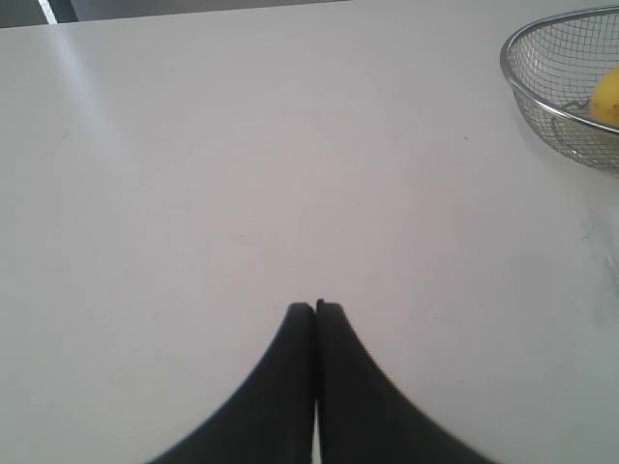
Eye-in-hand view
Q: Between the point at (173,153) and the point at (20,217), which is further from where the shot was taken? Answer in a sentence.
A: Of the point at (20,217) and the point at (173,153), the more remote from the camera is the point at (173,153).
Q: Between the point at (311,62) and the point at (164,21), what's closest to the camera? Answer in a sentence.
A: Comparing the point at (311,62) and the point at (164,21), the smaller distance from the camera belongs to the point at (311,62).
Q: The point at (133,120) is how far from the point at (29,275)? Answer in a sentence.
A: The estimated distance from the point at (133,120) to the point at (29,275) is 20.3 cm.
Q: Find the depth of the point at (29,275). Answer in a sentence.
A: The point at (29,275) is at a depth of 31.3 cm.
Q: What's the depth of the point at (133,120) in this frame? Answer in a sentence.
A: The camera's distance to the point at (133,120) comes out to 46.8 cm.
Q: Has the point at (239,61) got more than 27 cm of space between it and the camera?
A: yes
